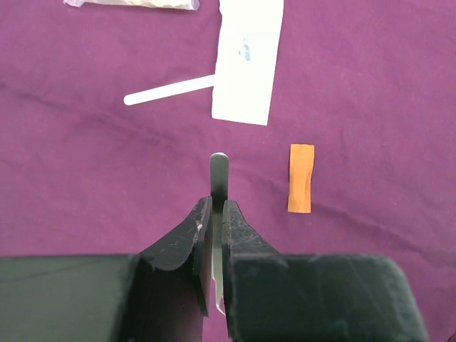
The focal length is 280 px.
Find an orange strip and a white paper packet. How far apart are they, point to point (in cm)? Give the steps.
Orange strip: pixel (300, 178), depth ≈ 24.7 cm
White paper packet: pixel (247, 61), depth ≈ 23.8 cm
Offset in the image plane ≈ 11.1 cm
Depth offset = 24.7 − 23.8 = 0.9 cm
Straight-line distance = √(offset in the image plane² + depth offset²) = √(11.1² + 0.9²) = 11.1 cm
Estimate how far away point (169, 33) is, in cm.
24.7
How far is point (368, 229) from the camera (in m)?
0.248
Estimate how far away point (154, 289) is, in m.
0.048
